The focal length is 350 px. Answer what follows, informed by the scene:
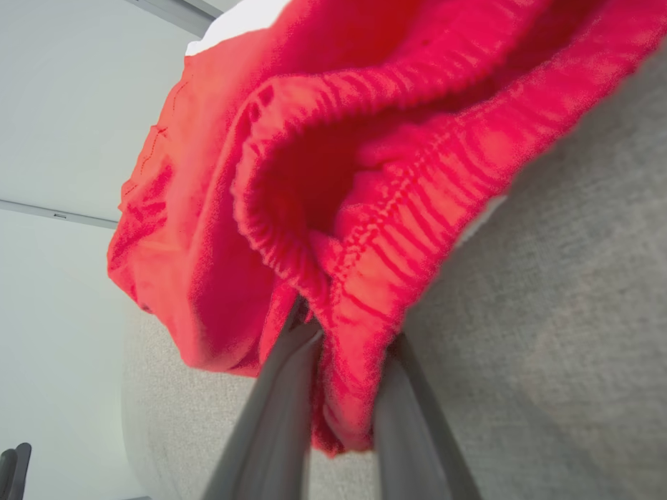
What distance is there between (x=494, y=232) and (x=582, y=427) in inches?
1.71

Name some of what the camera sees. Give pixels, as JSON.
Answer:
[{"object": "ribbed red hem", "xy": [358, 279]}]

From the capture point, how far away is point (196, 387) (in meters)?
0.212

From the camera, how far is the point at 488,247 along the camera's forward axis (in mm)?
84

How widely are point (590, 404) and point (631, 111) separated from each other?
57mm

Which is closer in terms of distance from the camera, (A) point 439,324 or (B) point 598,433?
(B) point 598,433

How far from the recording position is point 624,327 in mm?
65

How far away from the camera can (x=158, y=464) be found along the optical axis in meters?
0.298

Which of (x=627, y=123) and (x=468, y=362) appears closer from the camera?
(x=627, y=123)

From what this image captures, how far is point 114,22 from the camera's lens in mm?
586

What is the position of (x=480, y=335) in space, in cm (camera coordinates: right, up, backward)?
(3.5, -2.0, -8.5)

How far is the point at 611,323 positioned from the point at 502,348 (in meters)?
0.022

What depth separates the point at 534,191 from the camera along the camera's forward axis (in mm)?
77

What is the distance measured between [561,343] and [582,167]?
36 mm

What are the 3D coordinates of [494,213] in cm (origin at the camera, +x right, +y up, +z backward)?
(3.8, 0.9, -8.4)

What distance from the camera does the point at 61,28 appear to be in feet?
1.893

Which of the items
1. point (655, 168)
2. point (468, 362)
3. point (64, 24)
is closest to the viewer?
point (655, 168)

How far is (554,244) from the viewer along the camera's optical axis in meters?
0.074
